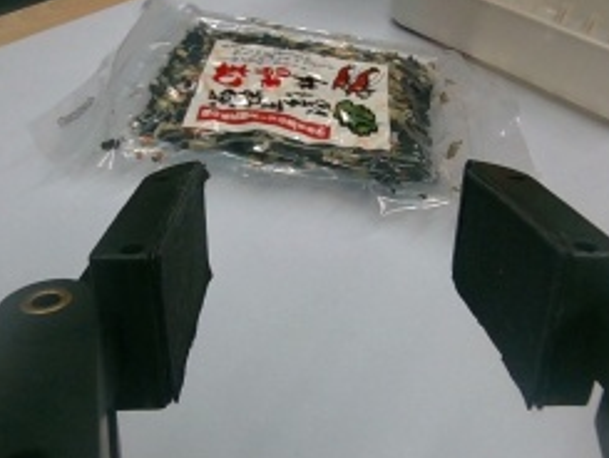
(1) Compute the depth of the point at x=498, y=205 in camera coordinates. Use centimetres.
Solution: About 9.4cm.
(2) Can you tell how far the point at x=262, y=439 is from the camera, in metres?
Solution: About 0.207m.
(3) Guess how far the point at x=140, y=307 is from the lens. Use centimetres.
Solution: About 7.8cm.
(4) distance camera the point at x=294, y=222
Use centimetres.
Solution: About 28.5cm.
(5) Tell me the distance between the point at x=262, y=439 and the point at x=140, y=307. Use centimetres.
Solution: About 14.7cm.
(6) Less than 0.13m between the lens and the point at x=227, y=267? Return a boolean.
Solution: False
